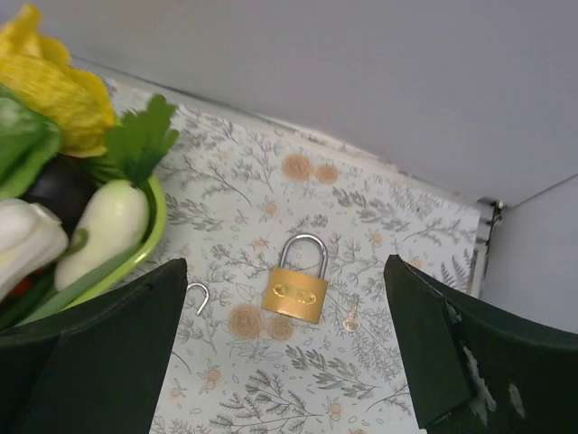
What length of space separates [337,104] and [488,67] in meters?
0.158

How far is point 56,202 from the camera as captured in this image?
320 mm

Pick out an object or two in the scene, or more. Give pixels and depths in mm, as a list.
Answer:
- closed brass padlock [297, 291]: 402 mm
- small loose key [351, 316]: 416 mm

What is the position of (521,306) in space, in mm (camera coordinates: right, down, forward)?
(259, 95, 392)

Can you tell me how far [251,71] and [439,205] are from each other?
29.2 cm

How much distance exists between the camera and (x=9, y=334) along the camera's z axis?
0.238ft

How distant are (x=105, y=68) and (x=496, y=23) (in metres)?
0.462

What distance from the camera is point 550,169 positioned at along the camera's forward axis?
1.269 feet

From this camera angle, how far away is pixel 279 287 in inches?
15.85

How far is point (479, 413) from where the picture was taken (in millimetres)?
77

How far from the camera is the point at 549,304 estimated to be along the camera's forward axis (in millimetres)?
355

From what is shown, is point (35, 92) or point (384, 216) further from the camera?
point (384, 216)

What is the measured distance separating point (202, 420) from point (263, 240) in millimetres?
205

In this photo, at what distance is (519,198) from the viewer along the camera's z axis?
453 millimetres

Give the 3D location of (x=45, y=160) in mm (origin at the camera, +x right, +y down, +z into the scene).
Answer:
(-215, -53, 309)

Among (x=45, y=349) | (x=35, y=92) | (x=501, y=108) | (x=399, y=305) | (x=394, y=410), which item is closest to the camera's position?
(x=45, y=349)

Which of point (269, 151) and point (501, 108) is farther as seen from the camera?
point (269, 151)

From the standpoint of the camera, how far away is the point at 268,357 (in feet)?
1.294
